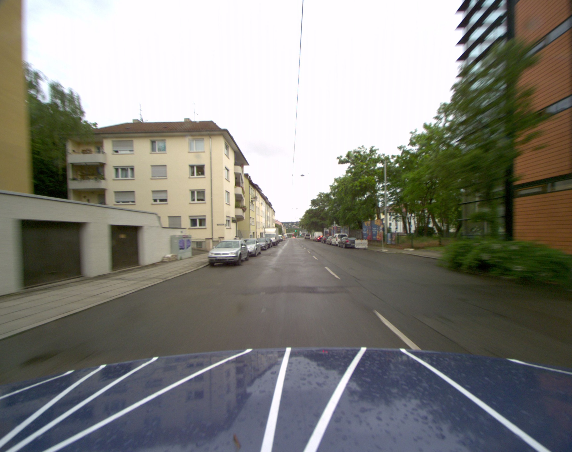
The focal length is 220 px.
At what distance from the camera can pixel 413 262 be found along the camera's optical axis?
50.5ft

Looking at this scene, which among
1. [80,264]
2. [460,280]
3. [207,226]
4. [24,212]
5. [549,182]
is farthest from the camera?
[207,226]

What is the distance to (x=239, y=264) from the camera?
12273 millimetres

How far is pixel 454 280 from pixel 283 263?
832 cm

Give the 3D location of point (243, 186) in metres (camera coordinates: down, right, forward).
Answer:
(-6.38, -6.88, 36.70)

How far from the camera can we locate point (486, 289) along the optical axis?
7.90 metres

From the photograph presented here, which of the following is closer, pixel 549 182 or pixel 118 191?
pixel 549 182

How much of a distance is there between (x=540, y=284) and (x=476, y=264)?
1.67m

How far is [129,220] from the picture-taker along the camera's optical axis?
419 inches

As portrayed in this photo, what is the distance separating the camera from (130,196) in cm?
2603

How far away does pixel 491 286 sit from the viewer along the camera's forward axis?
7.76 metres

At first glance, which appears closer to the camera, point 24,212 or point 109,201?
point 24,212

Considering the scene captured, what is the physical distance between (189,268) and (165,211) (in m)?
17.0

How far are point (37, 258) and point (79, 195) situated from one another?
87.1ft

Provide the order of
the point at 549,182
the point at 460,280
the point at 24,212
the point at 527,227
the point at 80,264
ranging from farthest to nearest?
the point at 527,227
the point at 549,182
the point at 460,280
the point at 80,264
the point at 24,212

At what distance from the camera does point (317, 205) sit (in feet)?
241

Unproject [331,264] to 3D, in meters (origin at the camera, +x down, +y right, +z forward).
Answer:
(2.58, 3.06, 14.78)

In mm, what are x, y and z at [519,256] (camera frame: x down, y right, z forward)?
(1040, 7955, 7425)

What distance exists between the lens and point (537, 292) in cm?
659

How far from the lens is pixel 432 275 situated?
33.9ft

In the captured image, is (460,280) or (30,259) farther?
(460,280)

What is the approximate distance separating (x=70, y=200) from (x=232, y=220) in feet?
74.1

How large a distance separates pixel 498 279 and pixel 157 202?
29157 millimetres
